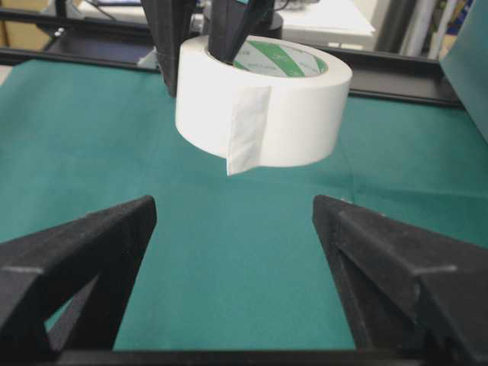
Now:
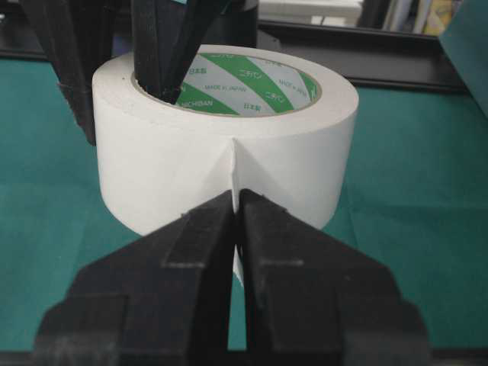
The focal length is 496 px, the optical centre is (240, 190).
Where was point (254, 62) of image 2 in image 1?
[284, 50]
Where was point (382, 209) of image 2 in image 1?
[381, 191]
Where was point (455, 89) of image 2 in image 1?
[451, 104]
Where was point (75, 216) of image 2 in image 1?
[130, 182]
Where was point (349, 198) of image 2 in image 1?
[354, 182]
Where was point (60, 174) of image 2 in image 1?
[118, 151]
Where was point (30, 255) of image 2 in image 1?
[97, 206]
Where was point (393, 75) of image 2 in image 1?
[397, 91]
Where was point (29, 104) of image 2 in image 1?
[90, 98]
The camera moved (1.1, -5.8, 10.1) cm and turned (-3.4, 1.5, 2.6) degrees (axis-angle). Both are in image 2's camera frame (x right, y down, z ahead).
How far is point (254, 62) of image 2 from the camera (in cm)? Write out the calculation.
In image 1: (284, 50)
Lens distortion: small
Without the rotation = (284, 50) rotated by (3.4, -1.5, -2.6) degrees = (264, 16)
Shift in y = 16 - 62 = -46 px
Pixels from centre = 16 - 190 = -174 px
Depth = (focal length · move down - pixels from centre · move ahead) / shift = (496 · (-5.8) - (-174) · 10.1) / (-46) = (-2876.8 - (-1757.4)) / (-46) = -1119.4 / (-46) = 24.3 cm
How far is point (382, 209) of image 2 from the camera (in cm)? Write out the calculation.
In image 1: (381, 191)
Lens distortion: small
Without the rotation = (381, 191) rotated by (3.4, -1.5, -2.6) degrees = (367, 156)
Shift in y = 156 - 209 = -53 px
Pixels from centre = 156 - 190 = -34 px
Depth = (focal length · move down - pixels from centre · move ahead) / shift = (496 · (-5.8) - (-34) · 10.1) / (-53) = (-2876.8 - (-343.4)) / (-53) = -2533.4 / (-53) = 47.8 cm
